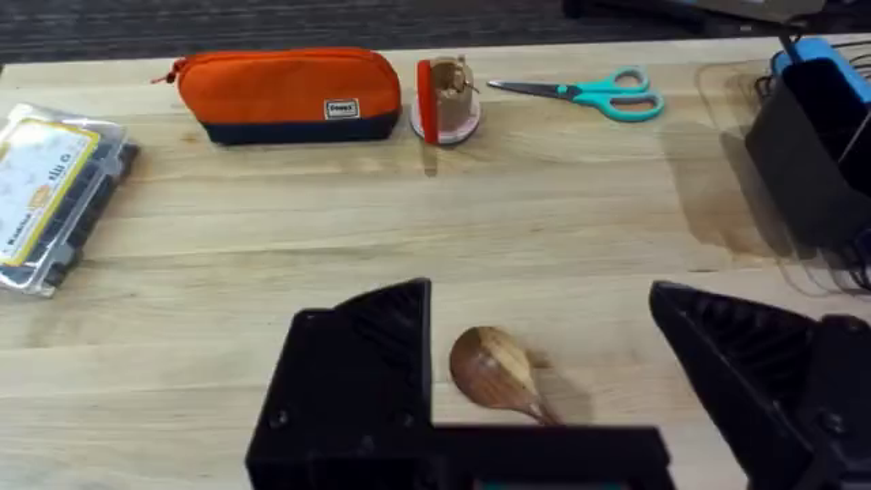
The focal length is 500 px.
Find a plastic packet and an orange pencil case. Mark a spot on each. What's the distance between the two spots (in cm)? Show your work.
Plastic packet: pixel (48, 192), depth ~ 50.2 cm
Orange pencil case: pixel (289, 93), depth ~ 51.7 cm
Gap in the image plane ~ 26.2 cm
Depth gap = 51.7 - 50.2 = 1.5 cm
Total distance = sqrt(gap in the image plane**2 + depth gap**2) = sqrt(26.2**2 + 1.5**2) = 26.2 cm
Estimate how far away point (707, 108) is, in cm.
59.8
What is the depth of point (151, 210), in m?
0.54
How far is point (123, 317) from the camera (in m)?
0.49
